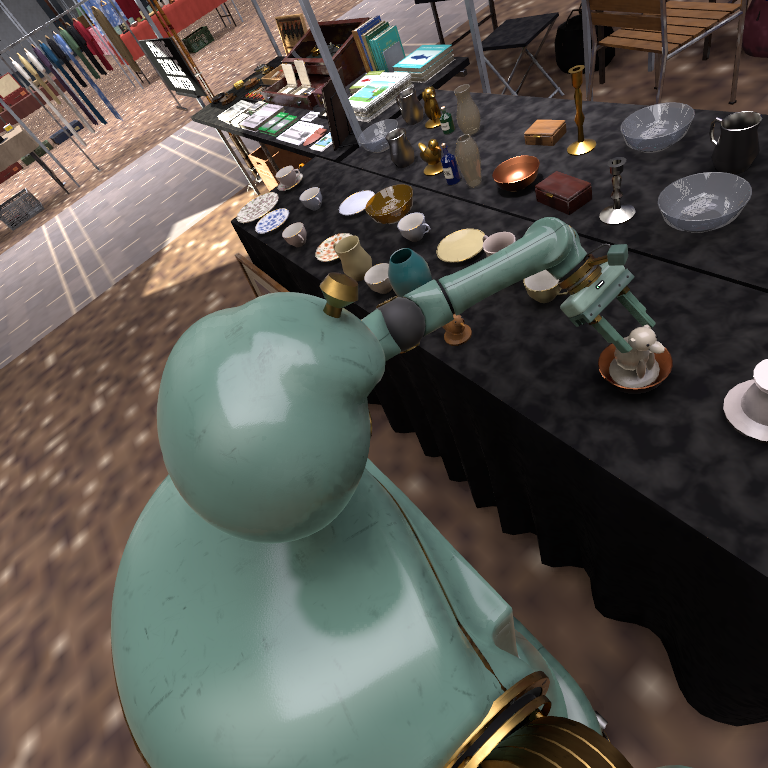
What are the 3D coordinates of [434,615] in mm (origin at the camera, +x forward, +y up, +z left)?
(304, -149, -32)

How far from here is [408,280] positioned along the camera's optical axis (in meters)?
1.10

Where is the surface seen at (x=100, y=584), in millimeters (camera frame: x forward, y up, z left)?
(2068, -877, 1240)

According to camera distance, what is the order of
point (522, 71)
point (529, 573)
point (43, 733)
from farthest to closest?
point (522, 71) > point (43, 733) > point (529, 573)

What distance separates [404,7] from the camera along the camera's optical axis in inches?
231.07

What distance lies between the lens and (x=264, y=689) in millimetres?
291

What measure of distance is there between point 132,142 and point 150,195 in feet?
8.58

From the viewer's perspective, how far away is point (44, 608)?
6.903 ft

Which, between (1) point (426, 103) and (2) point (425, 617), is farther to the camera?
(1) point (426, 103)

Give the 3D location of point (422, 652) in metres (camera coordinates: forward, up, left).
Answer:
(0.290, -0.165, -0.024)

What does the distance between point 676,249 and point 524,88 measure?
9.858 feet

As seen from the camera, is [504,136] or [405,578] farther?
[504,136]

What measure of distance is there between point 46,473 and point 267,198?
207.1 cm

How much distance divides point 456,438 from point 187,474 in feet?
3.77

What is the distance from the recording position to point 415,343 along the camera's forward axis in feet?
2.58

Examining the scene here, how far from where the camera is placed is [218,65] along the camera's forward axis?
314.01 inches

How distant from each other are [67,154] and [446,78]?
8689 millimetres

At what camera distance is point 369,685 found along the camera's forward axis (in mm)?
283

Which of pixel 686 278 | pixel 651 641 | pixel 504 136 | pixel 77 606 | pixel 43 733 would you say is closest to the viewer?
pixel 686 278

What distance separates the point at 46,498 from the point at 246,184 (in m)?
3.01

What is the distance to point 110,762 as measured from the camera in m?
1.58

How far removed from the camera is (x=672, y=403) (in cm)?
83.7

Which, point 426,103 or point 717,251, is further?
point 426,103
